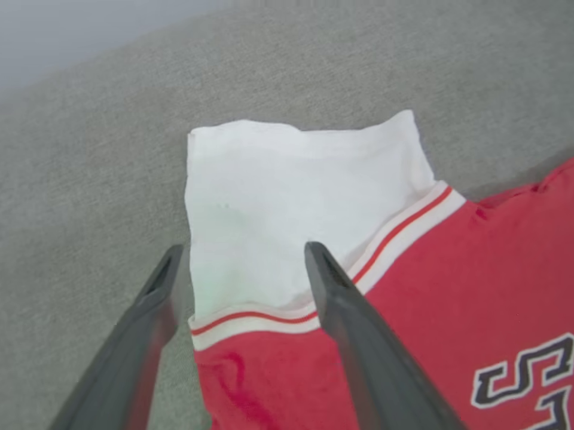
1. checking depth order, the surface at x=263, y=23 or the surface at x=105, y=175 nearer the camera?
the surface at x=105, y=175
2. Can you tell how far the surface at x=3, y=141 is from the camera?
7.6 in
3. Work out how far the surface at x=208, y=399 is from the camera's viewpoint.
6.3 in
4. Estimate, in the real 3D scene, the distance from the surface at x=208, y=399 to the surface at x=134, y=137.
7.0 in
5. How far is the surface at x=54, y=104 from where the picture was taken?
8.0 in
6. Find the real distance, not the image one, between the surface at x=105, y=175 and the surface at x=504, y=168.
11.2 in
